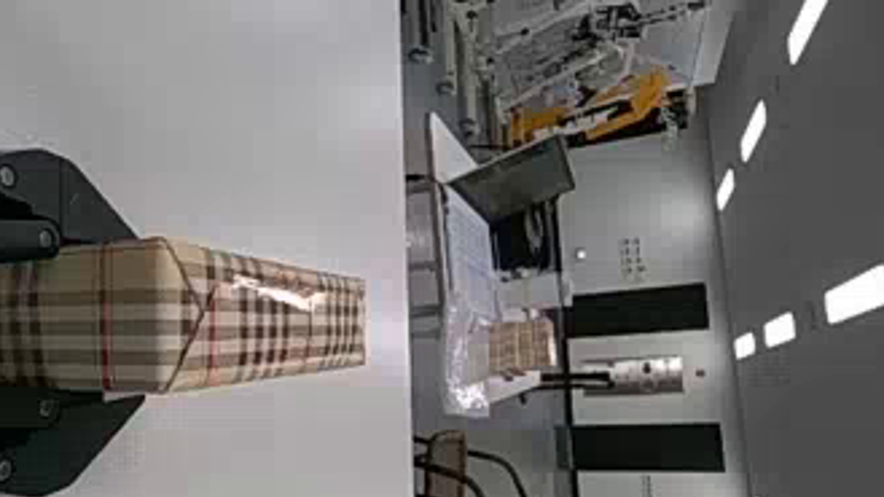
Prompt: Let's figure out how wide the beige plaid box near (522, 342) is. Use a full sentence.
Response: For the beige plaid box near (522, 342), the width is 14 centimetres.

